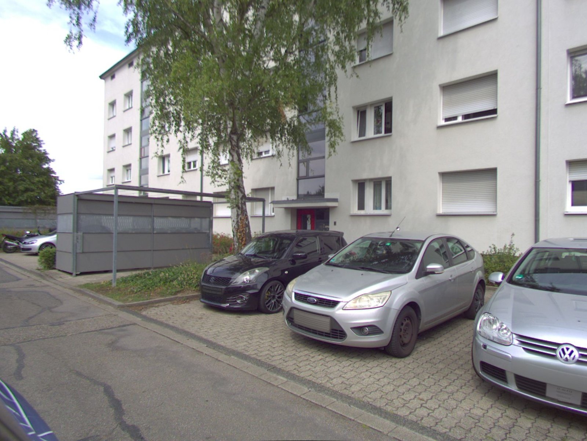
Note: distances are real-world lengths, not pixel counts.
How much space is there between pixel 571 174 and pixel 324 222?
8465 mm

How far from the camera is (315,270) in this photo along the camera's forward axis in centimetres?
532

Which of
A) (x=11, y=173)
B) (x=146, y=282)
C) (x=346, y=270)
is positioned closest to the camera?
(x=346, y=270)

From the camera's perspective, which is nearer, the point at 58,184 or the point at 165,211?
the point at 165,211

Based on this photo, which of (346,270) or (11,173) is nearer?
(346,270)

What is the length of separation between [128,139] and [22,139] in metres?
6.95

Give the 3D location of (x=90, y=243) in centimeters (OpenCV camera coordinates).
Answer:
(-585, 64, 1075)

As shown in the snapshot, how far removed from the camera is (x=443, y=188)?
457 inches

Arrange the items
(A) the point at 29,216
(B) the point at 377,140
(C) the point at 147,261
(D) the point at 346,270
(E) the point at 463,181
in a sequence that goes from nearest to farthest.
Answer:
(D) the point at 346,270 → (E) the point at 463,181 → (C) the point at 147,261 → (B) the point at 377,140 → (A) the point at 29,216

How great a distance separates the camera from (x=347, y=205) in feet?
45.8

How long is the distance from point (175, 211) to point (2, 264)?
25.5 ft

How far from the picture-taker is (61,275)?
1094 cm

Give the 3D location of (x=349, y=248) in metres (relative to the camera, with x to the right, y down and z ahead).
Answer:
(0.91, 0.44, 5.93)

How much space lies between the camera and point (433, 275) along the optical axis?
4.82m

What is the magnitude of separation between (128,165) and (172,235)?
61.8 feet

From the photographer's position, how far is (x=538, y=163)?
9611 millimetres

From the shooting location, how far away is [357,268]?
16.7 feet

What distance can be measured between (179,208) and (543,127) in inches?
441

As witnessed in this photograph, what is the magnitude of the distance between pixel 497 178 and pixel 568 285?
21.7ft

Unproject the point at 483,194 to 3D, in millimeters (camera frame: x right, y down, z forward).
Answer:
(5684, -746, 10754)

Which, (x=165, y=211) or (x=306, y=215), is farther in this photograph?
(x=306, y=215)

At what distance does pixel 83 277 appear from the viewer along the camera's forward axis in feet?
34.6

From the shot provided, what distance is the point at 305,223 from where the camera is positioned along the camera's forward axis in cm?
1690
